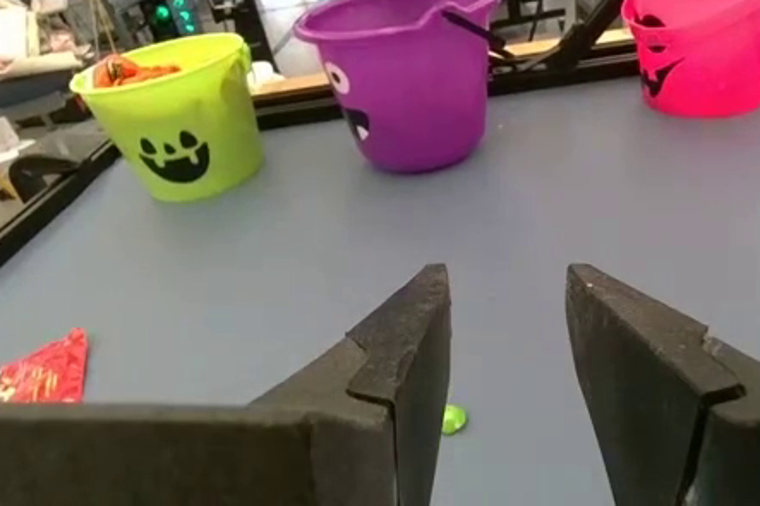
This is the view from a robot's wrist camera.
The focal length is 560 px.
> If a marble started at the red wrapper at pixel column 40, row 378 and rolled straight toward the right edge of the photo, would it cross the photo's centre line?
Yes
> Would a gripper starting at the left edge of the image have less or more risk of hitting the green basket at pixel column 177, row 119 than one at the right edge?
More
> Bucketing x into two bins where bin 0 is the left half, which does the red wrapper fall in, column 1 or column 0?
Column 0
